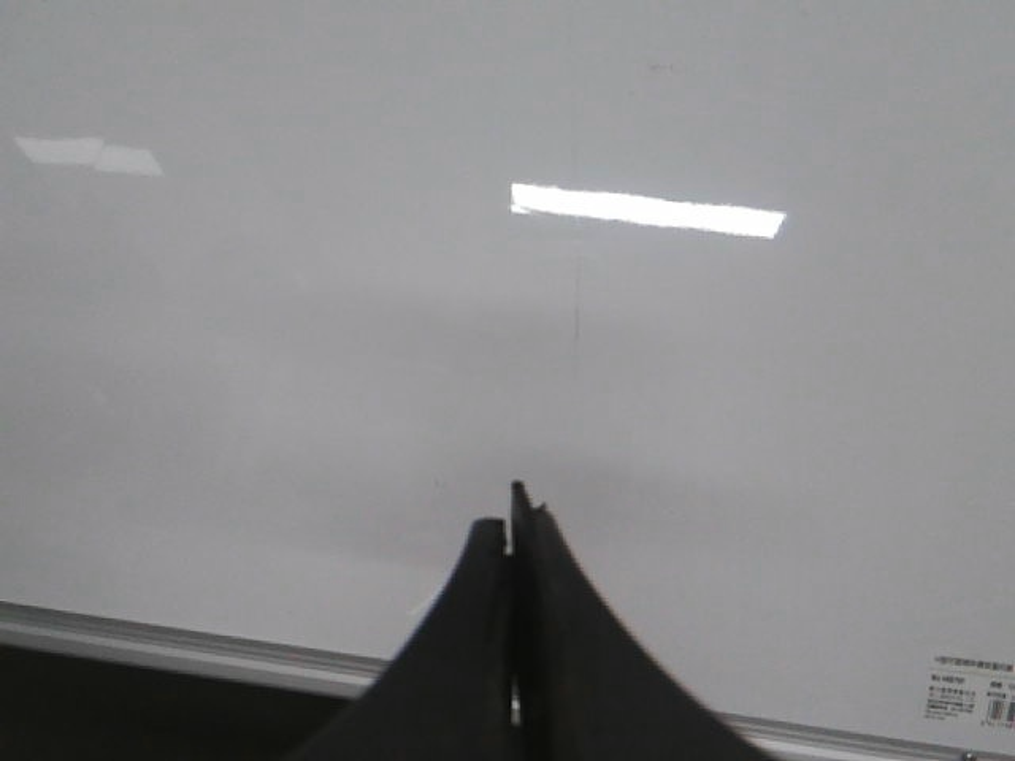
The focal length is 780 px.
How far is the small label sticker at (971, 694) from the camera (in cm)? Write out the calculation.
Real size ≈ 2.8 cm
Edges: (969, 721), (975, 659)
Size in the image = √((975 - 969)² + (721 - 659)²) = 62 px
Distance from the camera = focal length · real size / size in the image = 780 · 2.8 / 62 = 35.2 cm
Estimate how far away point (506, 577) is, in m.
0.094
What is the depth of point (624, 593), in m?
0.332
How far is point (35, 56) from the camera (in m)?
0.318
